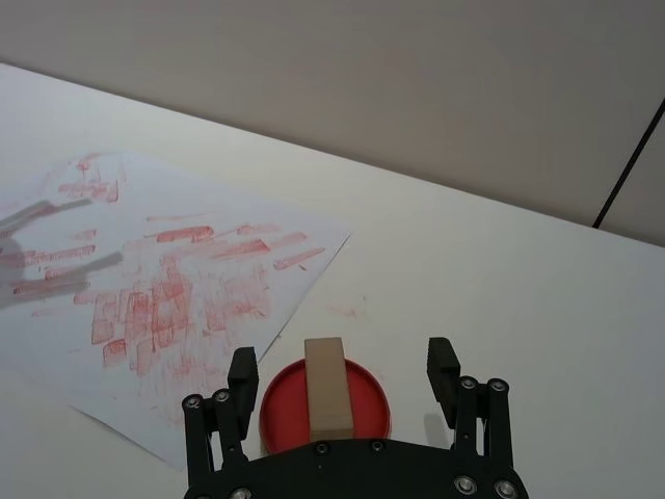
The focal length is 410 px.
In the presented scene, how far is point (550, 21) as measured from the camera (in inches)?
10.93

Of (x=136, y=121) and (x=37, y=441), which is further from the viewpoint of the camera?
(x=136, y=121)

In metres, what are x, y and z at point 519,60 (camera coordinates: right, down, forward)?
(0.139, -0.140, 0.300)

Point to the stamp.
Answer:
(329,388)

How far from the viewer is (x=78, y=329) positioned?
24.5 centimetres

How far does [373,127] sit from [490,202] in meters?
0.13

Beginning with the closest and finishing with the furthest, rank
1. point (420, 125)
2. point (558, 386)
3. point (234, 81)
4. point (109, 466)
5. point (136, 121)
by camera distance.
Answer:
point (109, 466), point (558, 386), point (420, 125), point (234, 81), point (136, 121)

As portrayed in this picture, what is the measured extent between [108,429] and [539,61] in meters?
0.36

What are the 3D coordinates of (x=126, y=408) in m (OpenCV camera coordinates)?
(-0.106, 0.082, 0.210)

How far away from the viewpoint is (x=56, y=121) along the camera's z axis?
0.45 meters

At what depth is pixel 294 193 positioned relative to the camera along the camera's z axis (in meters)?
0.37

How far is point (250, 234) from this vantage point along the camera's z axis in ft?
1.05

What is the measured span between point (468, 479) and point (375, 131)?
13.15 inches

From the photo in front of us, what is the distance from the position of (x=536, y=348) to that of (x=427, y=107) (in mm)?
214

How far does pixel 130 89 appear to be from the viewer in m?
0.50

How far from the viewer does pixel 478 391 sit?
0.15 meters

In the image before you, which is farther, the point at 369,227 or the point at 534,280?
the point at 369,227

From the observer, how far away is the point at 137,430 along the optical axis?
0.20 m
